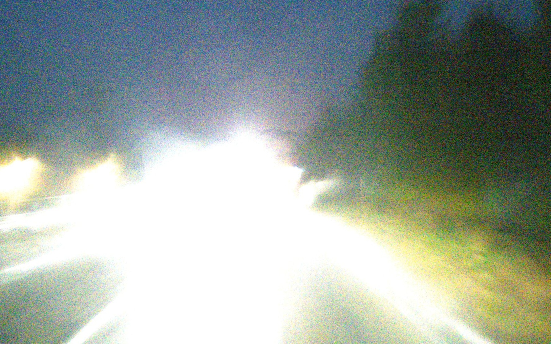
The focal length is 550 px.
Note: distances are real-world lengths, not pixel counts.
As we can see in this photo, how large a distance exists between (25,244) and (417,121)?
496 inches

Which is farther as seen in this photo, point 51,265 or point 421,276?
point 51,265

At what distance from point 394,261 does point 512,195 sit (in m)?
5.76

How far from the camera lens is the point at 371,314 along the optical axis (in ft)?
20.3

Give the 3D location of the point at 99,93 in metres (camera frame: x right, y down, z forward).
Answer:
(-8.64, -3.69, 26.84)

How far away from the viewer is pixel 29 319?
231 inches

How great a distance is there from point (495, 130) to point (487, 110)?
760 millimetres

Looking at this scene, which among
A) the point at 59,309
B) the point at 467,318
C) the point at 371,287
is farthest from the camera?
the point at 371,287

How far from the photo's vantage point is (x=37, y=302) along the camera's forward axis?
258 inches

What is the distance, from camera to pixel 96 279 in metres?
8.08

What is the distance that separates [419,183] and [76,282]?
1430cm

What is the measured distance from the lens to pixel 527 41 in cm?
1098

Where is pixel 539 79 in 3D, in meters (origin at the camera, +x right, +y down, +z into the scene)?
(4.97, -1.65, 10.27)

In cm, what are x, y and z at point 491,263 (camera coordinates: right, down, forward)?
(285, 115, 718)

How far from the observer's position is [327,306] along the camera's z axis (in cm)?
650

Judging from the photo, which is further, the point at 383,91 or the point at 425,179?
the point at 383,91

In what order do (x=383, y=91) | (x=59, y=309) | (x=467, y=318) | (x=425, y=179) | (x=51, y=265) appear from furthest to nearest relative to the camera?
(x=383, y=91) > (x=425, y=179) > (x=51, y=265) > (x=59, y=309) > (x=467, y=318)

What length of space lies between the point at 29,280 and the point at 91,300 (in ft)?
7.25

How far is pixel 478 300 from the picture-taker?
219 inches

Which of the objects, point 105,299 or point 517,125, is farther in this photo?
point 517,125

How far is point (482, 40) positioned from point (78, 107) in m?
19.5

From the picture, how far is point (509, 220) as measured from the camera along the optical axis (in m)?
12.7

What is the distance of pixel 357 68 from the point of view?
2184 cm
